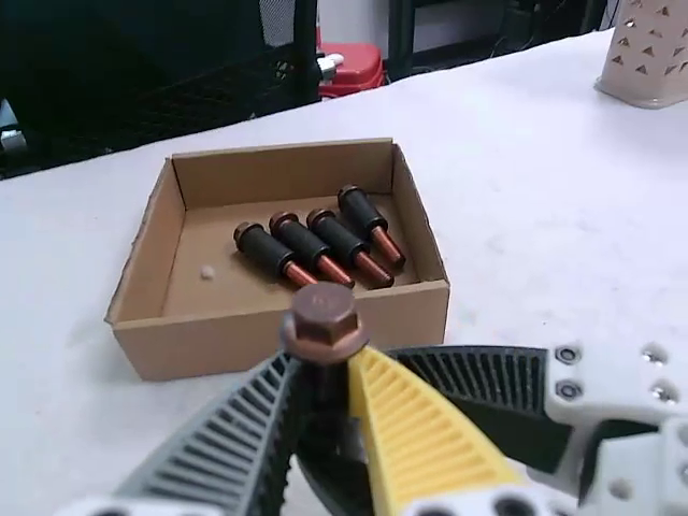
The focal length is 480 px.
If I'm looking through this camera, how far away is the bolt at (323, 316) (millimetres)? About 116 millimetres from the camera.
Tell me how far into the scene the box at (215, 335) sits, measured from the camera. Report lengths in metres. Close to 0.259 metres.
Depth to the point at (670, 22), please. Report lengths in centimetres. The point at (670, 22) sits about 43.0 centimetres away.
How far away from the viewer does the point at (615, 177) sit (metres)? It's 0.397 metres away.
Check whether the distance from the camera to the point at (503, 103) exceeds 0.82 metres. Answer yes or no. no
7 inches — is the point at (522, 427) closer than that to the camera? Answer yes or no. yes
